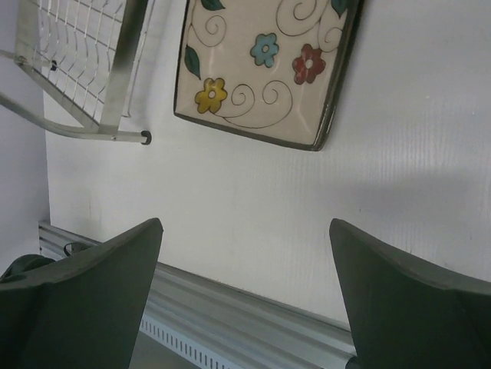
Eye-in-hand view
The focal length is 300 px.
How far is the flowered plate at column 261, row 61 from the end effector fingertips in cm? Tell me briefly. Looks like 22.9 centimetres.
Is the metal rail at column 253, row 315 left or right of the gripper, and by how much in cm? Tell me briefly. About 1.0 centimetres to the right.
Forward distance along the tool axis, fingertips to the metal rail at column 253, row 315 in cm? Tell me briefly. About 3.6 centimetres.
